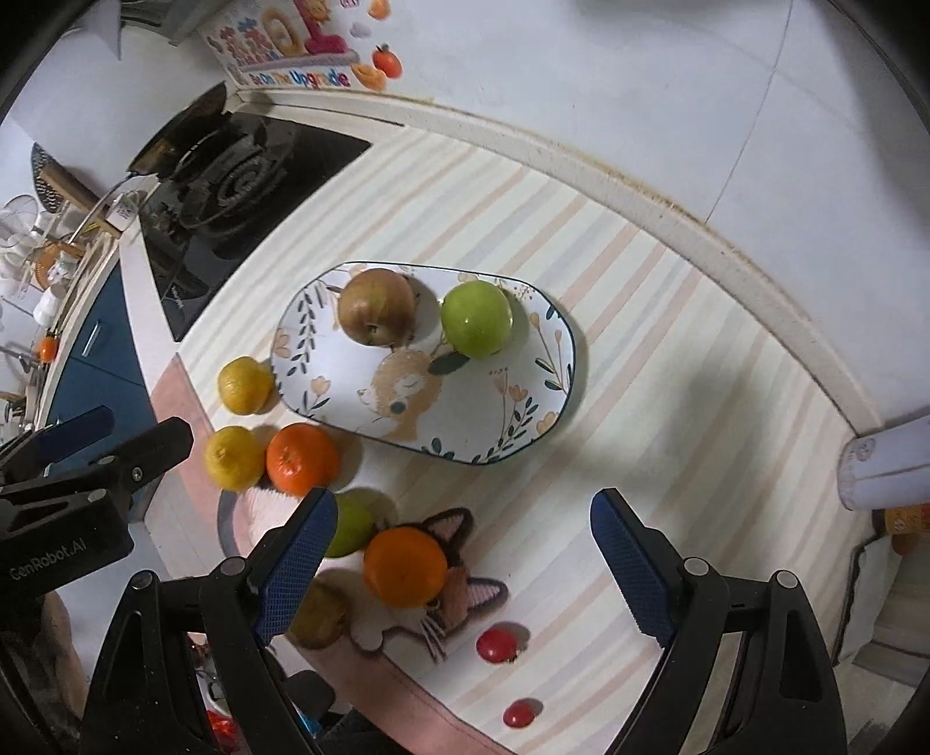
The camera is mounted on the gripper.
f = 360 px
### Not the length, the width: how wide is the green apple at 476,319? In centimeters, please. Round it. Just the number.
5

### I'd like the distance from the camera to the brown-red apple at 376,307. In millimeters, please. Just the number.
266

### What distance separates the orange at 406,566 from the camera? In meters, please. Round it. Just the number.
0.23

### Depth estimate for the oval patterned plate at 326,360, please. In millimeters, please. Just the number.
326

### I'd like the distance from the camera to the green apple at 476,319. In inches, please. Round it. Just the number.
10

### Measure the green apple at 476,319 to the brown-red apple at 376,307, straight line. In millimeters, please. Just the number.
78

